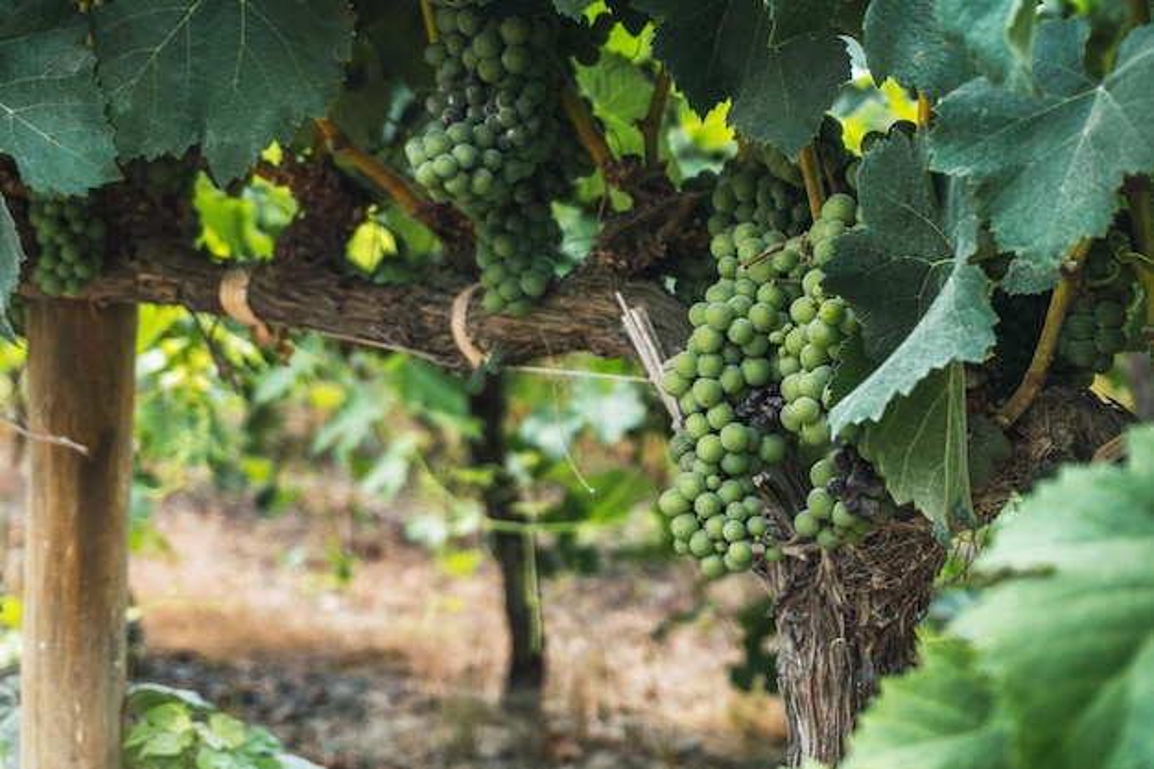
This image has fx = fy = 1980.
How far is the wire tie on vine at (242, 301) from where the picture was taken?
1.104 meters
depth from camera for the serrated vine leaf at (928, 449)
0.792 meters
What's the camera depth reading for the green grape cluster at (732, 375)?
0.857 meters
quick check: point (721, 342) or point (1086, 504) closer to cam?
point (1086, 504)
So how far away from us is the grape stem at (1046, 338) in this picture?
0.809 meters
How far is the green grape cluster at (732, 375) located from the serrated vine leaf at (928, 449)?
0.102 meters
